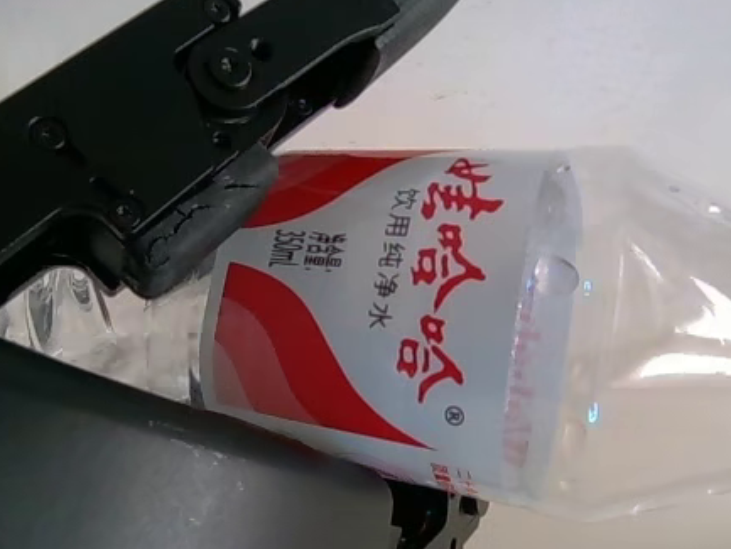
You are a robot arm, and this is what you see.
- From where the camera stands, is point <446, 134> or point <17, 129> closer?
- Point <17, 129>.
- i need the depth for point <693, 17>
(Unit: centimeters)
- 26.2 cm.
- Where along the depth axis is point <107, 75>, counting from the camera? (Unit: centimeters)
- 7.7 cm.
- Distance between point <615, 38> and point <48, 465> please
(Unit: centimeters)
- 26.4 cm.
